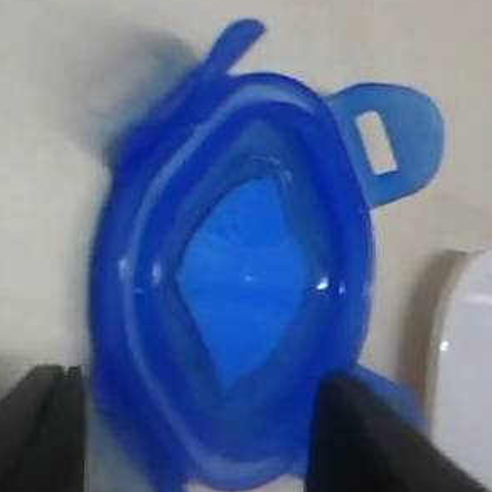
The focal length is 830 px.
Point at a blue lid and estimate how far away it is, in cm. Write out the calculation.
Location: (233, 250)
Edge pixels: (146, 472), (308, 89)
Apparent span = √((308 - 146)² + (472 - 89)²) = 416 px
Physical span ≈ 8.5 cm
Distance from the camera = focal length · physical span / apparent span = 830 · 8.5 / 416 = 17.0 cm
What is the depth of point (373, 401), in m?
0.11
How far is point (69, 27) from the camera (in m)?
0.14
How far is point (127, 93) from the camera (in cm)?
15.3
